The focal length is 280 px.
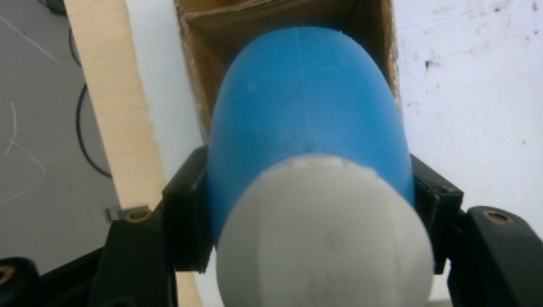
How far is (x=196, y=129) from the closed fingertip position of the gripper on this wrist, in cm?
22.6

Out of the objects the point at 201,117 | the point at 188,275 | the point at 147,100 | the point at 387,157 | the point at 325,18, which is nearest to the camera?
the point at 387,157

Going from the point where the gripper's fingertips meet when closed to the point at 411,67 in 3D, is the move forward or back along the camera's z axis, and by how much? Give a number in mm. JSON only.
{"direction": "forward", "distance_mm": 163}

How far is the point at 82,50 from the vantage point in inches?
13.29

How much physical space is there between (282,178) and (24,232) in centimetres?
153.8

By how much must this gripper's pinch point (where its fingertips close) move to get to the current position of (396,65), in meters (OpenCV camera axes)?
(0.048, -0.048, 0.015)

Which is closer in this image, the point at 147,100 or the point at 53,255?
the point at 147,100

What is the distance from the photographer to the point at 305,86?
76 millimetres

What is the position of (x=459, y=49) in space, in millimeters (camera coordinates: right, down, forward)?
(183, -102, 269)

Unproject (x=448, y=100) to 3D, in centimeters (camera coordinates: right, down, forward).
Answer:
(17.7, -5.4, 27.7)

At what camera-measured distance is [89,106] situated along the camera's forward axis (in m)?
1.038

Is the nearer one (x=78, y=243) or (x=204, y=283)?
(x=204, y=283)

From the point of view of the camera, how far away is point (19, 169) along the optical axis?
111.3 centimetres

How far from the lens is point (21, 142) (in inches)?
43.13

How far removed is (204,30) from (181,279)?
0.307 meters

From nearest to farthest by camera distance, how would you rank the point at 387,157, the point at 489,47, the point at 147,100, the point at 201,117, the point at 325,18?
the point at 387,157 → the point at 201,117 → the point at 325,18 → the point at 489,47 → the point at 147,100

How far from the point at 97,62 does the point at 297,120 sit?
1.174 feet

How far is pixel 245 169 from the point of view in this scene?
2.84 inches

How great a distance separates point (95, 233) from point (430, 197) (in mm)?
1326

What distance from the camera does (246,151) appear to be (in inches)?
2.88

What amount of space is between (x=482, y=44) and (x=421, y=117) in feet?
0.283

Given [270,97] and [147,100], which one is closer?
[270,97]

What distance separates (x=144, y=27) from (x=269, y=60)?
291 millimetres

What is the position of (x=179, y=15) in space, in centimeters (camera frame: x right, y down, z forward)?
(-4.5, -6.7, 13.5)

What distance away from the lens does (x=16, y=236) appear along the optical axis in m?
1.160

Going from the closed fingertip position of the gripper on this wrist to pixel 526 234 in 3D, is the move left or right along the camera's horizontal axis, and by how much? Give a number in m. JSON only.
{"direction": "right", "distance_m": 0.051}

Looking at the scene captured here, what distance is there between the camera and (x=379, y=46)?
0.442 feet
